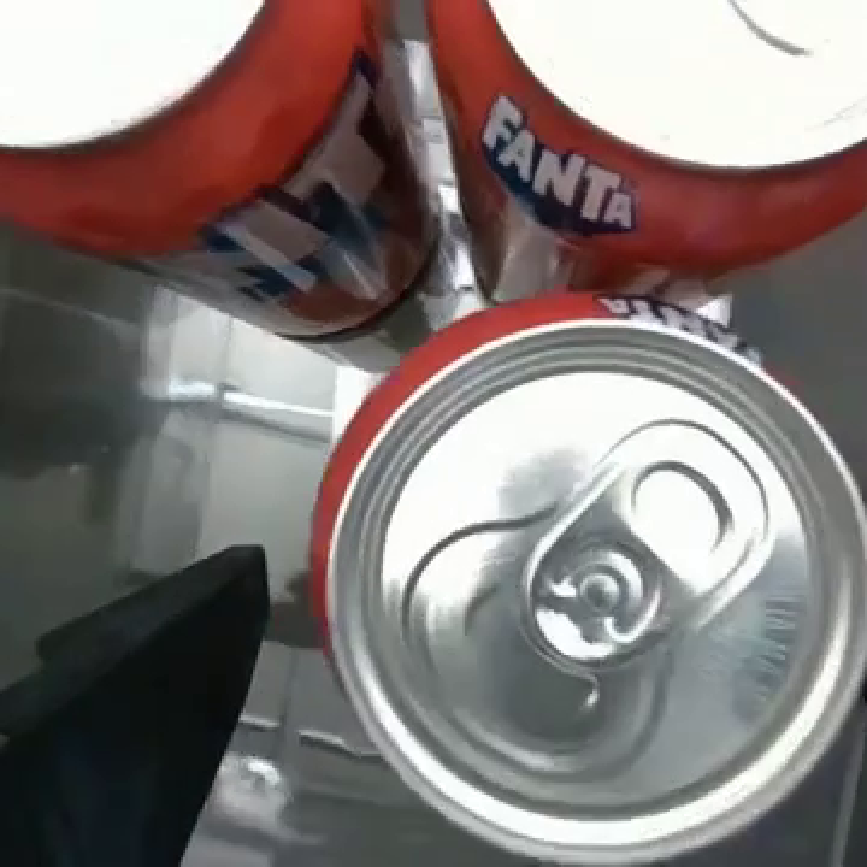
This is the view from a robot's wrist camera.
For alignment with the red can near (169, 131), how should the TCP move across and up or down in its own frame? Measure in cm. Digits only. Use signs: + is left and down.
[4.4, -5.7]
